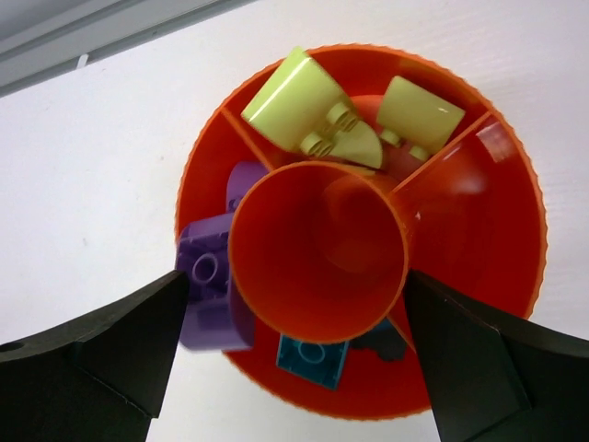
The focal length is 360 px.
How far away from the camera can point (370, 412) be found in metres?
0.144

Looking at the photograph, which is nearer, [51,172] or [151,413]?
[151,413]

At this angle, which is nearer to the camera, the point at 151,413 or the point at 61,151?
the point at 151,413

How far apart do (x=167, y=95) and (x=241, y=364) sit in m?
0.207

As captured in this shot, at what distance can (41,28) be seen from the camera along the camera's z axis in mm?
328

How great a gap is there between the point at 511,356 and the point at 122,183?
0.296 metres

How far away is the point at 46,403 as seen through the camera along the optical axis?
6.6 cm

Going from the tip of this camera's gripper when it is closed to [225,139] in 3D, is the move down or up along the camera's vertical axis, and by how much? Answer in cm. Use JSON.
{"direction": "up", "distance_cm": 6.0}

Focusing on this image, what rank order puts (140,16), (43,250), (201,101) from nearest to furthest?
(201,101)
(140,16)
(43,250)

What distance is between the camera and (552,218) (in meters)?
0.197

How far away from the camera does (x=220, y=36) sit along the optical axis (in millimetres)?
251

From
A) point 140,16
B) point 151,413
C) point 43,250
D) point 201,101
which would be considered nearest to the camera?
point 151,413

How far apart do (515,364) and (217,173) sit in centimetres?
13.5

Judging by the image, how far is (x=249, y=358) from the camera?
6.49 inches

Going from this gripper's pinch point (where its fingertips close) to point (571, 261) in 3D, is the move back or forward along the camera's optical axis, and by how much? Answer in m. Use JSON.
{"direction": "forward", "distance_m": 0.047}

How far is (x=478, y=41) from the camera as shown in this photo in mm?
199

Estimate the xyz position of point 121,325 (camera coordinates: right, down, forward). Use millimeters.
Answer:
(-46, 26, 92)

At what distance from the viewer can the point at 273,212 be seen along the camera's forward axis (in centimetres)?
14.1

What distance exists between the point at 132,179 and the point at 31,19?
0.188 metres

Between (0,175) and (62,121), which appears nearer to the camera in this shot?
(62,121)

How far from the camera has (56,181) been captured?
1.046ft

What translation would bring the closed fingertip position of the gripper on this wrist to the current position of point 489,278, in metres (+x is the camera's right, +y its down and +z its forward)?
(0.082, 0.001, 0.002)

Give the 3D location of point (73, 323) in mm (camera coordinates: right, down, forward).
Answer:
(-58, 25, 91)

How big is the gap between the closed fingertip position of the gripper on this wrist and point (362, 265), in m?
0.038

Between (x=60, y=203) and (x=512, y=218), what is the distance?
348mm

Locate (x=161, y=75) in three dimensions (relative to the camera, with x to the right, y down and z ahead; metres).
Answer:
(-0.105, -0.113, 0.270)

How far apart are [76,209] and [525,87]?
345 millimetres
